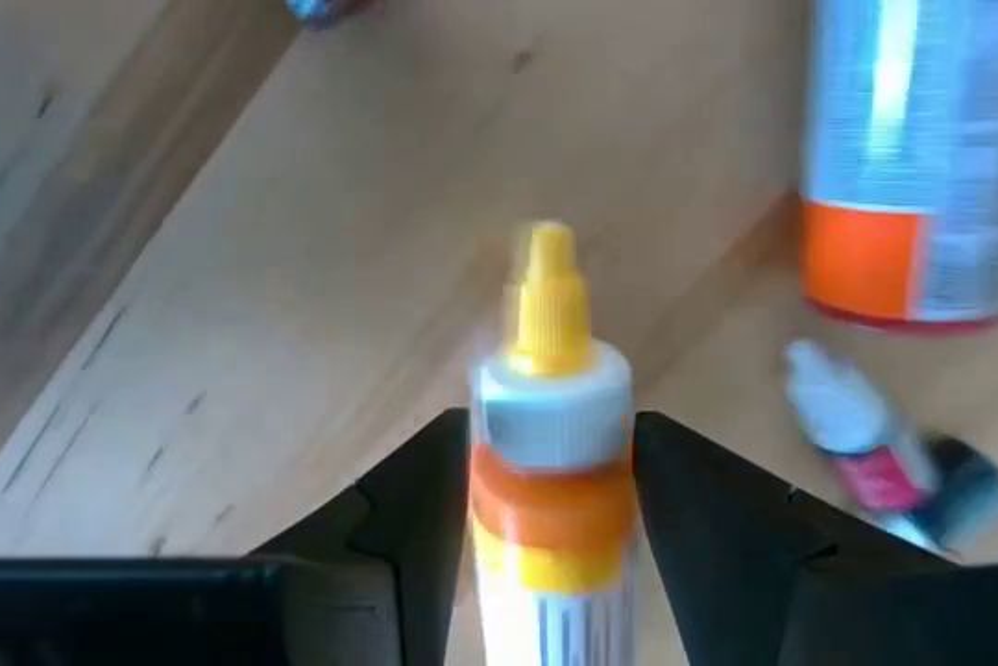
(1) Is the larger orange bottle at (x=919, y=167) leftward or rightward of the gripper?
A) left
B) right
Solution: B) right
(2) Please tell me how far I should go up or down in the end effector's frame to center on the larger orange bottle at (x=919, y=167).
A) 4.9 cm down
B) 4.9 cm up
Solution: B) 4.9 cm up
